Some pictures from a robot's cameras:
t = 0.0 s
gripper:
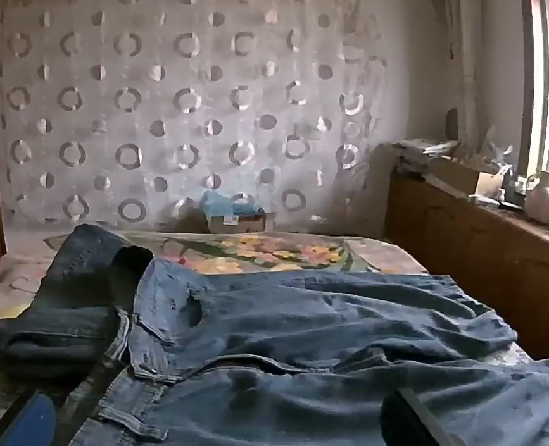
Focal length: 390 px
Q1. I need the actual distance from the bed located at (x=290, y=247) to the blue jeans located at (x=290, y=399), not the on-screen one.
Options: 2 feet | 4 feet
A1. 4 feet

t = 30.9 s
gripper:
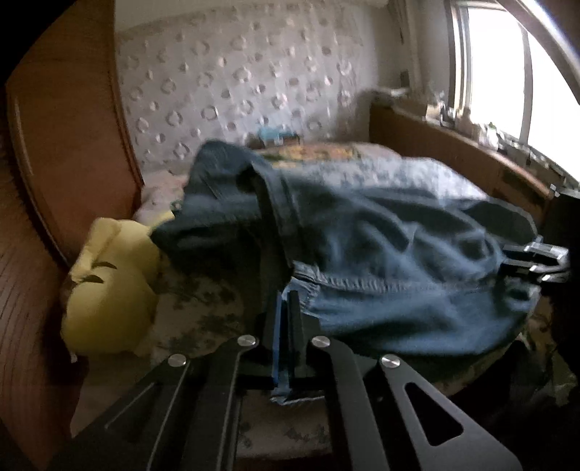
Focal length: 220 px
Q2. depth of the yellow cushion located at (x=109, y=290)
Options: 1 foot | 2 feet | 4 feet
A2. 1 foot

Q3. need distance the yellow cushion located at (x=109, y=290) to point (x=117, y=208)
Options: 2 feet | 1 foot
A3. 2 feet

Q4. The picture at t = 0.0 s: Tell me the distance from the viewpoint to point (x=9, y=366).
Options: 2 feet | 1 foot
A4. 1 foot

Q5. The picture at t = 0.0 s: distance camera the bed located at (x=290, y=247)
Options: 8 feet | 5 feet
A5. 5 feet

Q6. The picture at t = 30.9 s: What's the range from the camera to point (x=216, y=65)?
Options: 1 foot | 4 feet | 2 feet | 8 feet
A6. 4 feet

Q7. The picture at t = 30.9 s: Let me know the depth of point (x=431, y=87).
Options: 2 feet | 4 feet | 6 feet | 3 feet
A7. 4 feet

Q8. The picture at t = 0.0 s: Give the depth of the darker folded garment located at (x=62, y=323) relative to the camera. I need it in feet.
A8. 1 foot.

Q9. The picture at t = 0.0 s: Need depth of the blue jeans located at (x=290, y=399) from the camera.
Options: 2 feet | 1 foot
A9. 1 foot

